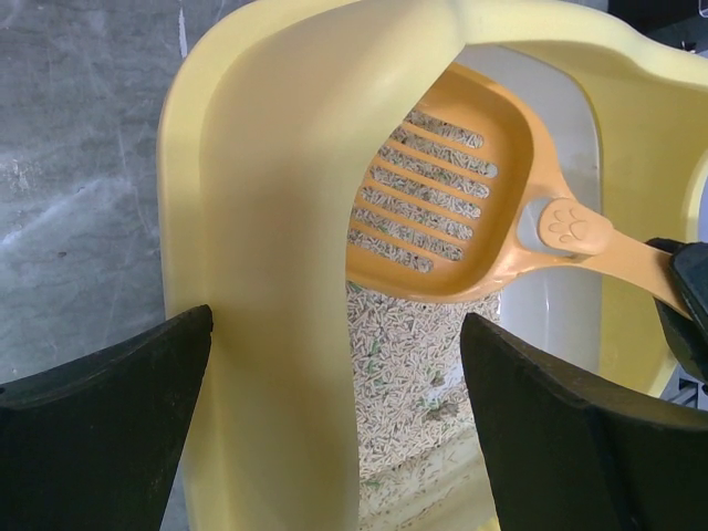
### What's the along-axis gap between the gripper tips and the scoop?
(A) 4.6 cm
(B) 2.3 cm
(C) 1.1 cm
(A)

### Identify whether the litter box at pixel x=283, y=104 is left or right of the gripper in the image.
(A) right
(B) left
(B)

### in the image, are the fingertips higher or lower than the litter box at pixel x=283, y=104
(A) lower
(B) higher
(A)

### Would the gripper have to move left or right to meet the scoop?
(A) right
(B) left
(A)

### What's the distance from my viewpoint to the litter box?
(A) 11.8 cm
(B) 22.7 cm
(A)

